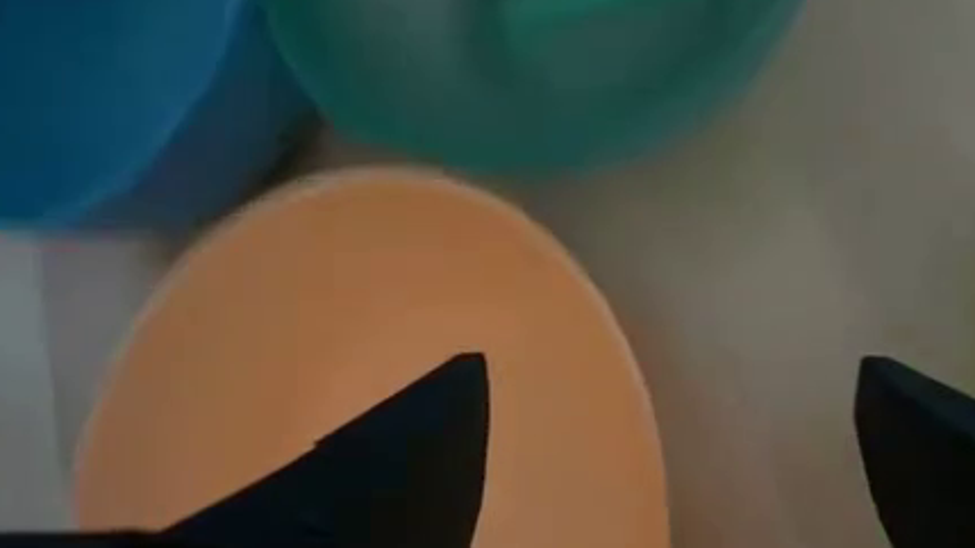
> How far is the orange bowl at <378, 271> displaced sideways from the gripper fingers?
left 3.1 inches
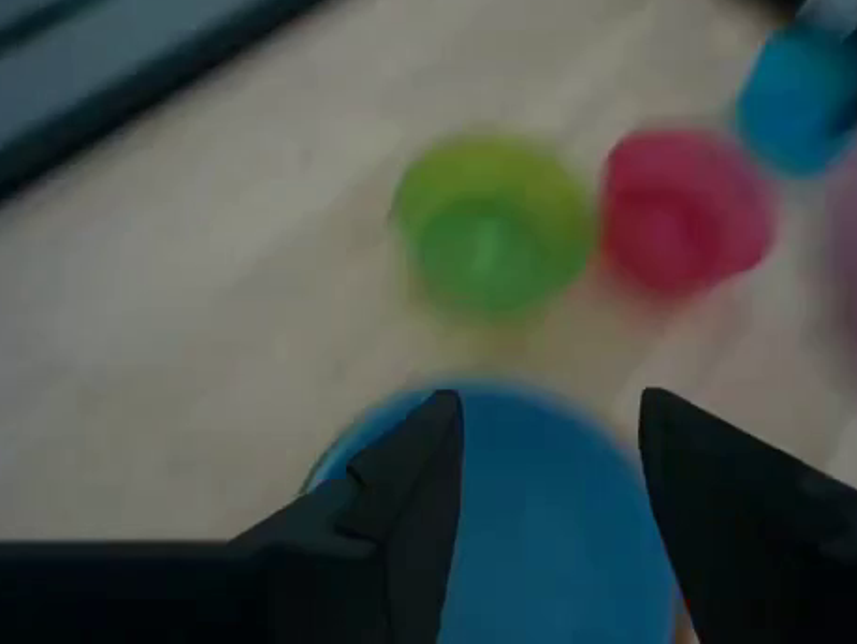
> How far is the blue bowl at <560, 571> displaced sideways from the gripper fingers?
right 0.7 inches
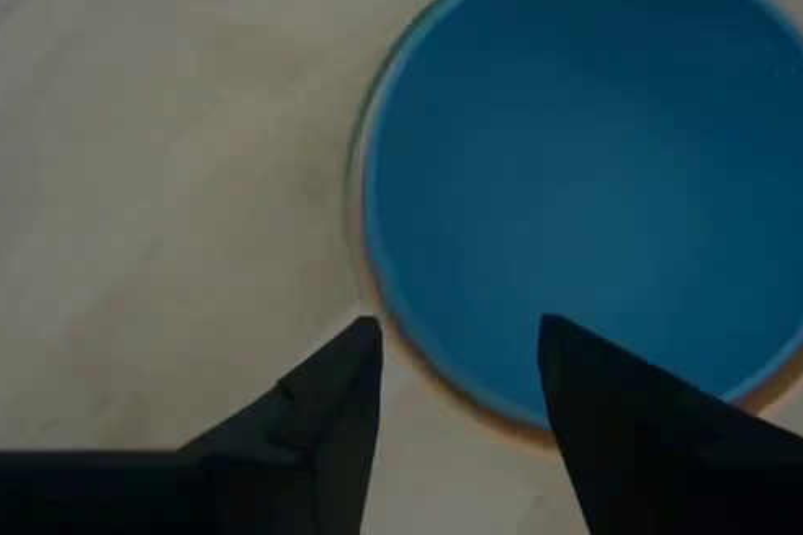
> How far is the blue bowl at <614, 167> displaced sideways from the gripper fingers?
right 2.9 inches
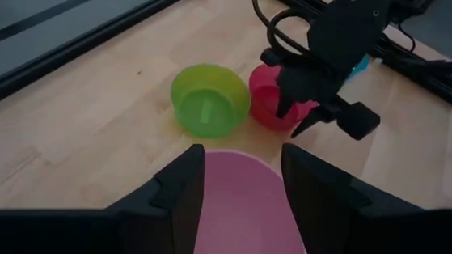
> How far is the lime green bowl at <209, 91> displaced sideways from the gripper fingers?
left 1.3 inches
